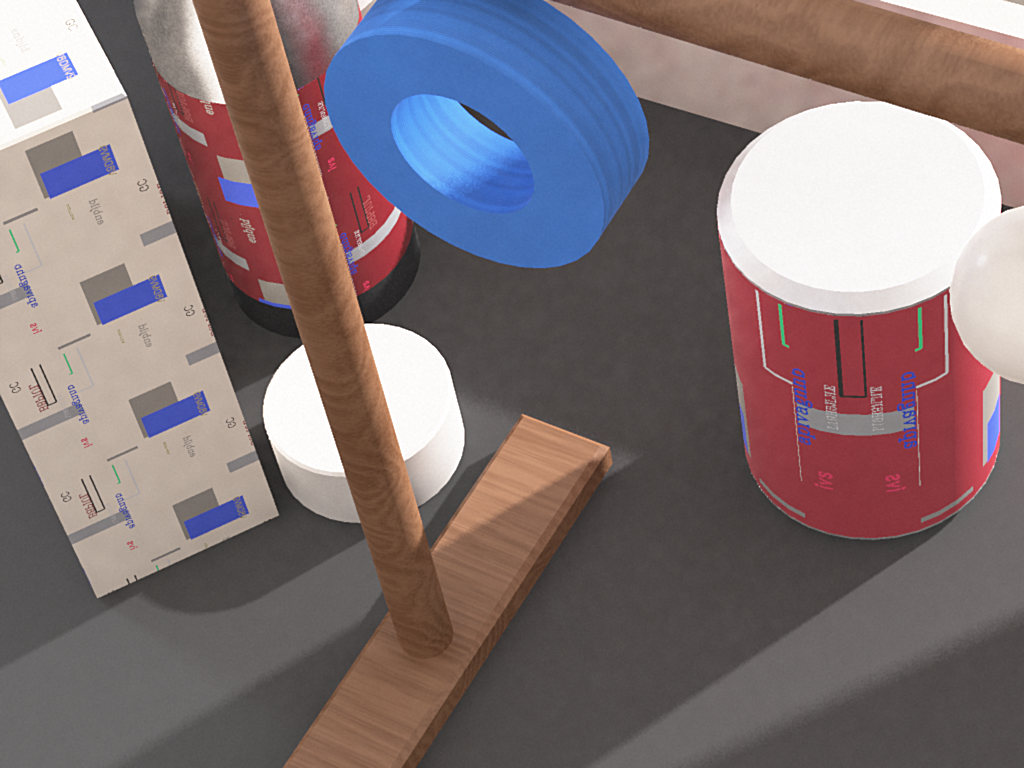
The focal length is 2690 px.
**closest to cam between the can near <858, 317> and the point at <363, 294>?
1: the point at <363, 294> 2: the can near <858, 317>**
2: the can near <858, 317>

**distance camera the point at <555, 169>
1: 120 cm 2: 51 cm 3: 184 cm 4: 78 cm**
2: 51 cm

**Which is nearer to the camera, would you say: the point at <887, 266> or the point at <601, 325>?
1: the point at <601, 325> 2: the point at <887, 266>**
2: the point at <887, 266>

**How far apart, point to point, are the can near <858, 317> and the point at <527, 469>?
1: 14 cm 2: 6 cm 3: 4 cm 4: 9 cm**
1: 14 cm

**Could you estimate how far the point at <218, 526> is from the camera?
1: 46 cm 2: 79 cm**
2: 79 cm

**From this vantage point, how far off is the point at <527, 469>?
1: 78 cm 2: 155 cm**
1: 78 cm

